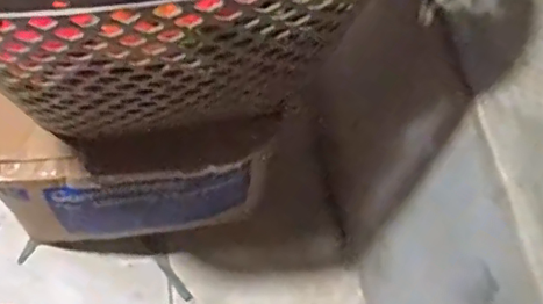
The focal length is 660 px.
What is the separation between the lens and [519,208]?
562mm

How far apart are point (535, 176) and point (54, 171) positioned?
465 millimetres

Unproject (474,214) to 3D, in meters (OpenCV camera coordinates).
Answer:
(0.179, 0.054, 0.620)

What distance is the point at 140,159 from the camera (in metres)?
0.68

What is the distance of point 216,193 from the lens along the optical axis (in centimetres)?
77.7

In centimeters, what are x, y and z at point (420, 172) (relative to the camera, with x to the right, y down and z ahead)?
(15.2, 2.0, 71.0)

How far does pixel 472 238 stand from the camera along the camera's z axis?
2.080 ft

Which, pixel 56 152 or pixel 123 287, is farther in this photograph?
pixel 123 287

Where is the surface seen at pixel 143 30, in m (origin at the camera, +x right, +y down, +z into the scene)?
(-0.084, -0.080, 0.421)

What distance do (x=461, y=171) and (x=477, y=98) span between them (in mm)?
76

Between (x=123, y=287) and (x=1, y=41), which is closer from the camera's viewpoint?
(x=1, y=41)

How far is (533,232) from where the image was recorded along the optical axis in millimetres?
554

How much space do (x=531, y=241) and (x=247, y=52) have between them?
0.27 meters

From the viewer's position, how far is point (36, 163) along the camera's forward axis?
68.5cm

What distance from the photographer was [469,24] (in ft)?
2.01

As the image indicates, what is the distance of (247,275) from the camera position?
98.4 centimetres

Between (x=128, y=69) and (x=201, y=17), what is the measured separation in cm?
8.9

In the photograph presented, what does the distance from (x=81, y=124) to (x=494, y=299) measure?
0.41 m

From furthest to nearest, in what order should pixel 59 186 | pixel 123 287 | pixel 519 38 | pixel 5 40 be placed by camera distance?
pixel 123 287 > pixel 59 186 > pixel 519 38 > pixel 5 40

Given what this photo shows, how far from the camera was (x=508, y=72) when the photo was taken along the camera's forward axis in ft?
1.97

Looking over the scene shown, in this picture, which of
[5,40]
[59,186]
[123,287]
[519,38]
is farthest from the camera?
[123,287]

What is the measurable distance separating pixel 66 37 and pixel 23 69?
68 mm

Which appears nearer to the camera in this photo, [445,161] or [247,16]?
[247,16]
